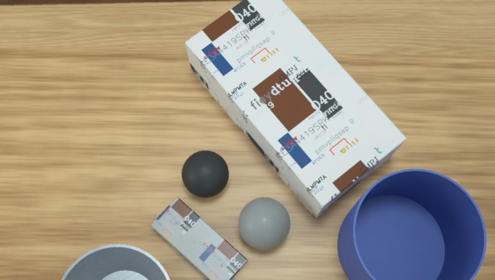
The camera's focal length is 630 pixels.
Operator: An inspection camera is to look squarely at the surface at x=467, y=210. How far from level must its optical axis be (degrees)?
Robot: 0
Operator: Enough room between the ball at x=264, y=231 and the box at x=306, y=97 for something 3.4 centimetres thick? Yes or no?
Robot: No.
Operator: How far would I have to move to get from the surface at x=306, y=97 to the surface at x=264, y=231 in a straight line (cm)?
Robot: 11.1
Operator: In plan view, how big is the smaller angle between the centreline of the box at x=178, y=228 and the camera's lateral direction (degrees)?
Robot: 42
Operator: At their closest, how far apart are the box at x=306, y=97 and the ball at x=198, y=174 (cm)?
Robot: 3.1
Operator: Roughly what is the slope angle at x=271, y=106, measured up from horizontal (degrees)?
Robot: 0
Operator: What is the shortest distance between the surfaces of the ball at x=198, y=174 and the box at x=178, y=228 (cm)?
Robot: 1.0
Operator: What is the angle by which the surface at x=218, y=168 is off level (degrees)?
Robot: 38
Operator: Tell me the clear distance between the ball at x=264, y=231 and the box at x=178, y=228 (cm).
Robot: 1.0
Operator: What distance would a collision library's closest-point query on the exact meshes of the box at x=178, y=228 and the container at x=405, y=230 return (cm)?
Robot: 7.6
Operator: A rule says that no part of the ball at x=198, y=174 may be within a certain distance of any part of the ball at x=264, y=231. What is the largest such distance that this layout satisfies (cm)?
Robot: 2.4
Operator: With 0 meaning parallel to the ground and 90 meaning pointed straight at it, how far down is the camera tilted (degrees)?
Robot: 74
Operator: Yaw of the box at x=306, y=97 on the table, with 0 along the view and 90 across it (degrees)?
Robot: 37
